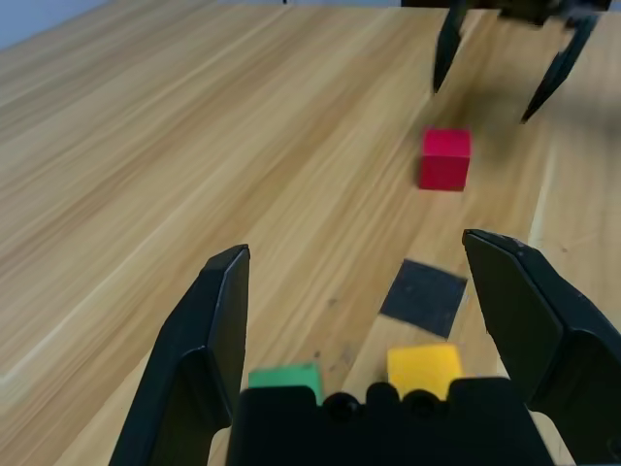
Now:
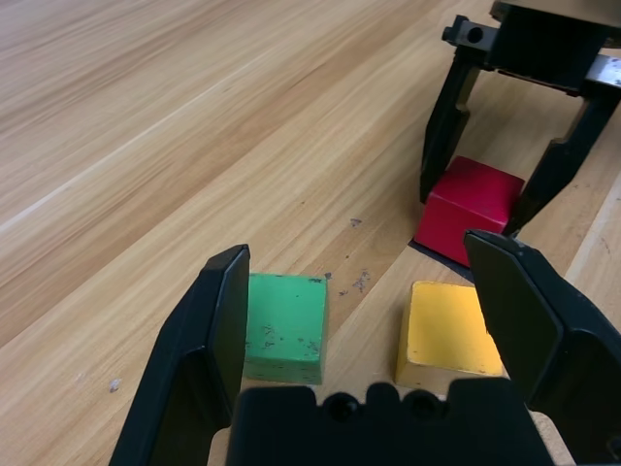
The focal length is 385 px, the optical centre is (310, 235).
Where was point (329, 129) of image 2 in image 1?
[293, 221]
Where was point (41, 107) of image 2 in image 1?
[31, 246]
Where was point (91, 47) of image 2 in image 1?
[69, 181]
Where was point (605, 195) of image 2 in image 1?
[528, 238]
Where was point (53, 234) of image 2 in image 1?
[64, 366]
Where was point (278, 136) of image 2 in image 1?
[251, 235]
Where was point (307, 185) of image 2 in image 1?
[284, 276]
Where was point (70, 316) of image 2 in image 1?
[93, 442]
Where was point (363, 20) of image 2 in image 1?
[304, 119]
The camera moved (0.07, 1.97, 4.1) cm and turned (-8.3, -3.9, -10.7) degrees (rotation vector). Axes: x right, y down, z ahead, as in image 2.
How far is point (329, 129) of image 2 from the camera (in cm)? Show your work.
Match in image 1: (293, 221)
Lens distortion: small
Without the rotation = (293, 221) rotated by (8.3, 3.9, 10.7) degrees = (327, 164)
Parallax in y = 164 − 129 = 35 px
Pixels from centre = 164 − 235 = -71 px
Depth = (focal length × move down − pixels from centre × move ahead) / parallax = (385 × 1.97 − (-71) × 4.1) / 35 = (758.45 − (-291.1)) / 35 = 1049.55 / 35 = 30.0 cm
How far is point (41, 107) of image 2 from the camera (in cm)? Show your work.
Match in image 1: (31, 246)
Lens distortion: small
Without the rotation = (31, 246) rotated by (8.3, 3.9, 10.7) degrees = (73, 143)
Parallax in y = 143 − 107 = 36 px
Pixels from centre = 143 − 235 = -92 px
Depth = (focal length × move down − pixels from centre × move ahead) / parallax = (385 × 1.97 − (-92) × 4.1) / 36 = (758.45 − (-377.2)) / 36 = 1135.65 / 36 = 31.5 cm
